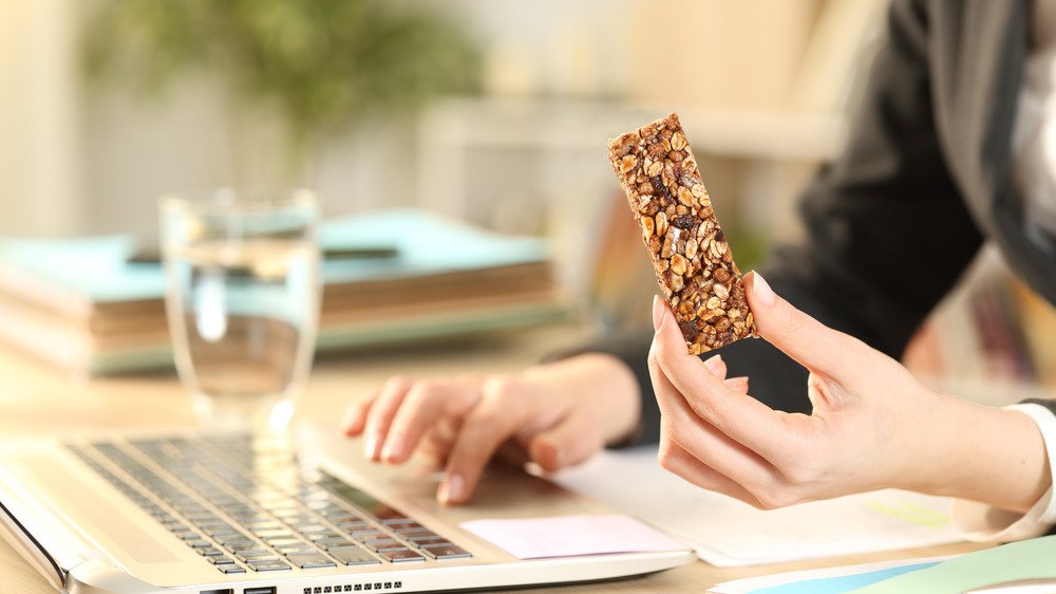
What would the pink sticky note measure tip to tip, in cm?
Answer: 9.9 centimeters
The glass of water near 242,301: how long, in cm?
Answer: 13.3 centimeters
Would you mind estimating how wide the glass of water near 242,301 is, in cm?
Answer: 8.6 centimeters
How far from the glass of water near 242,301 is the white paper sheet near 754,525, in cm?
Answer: 34.5 centimeters
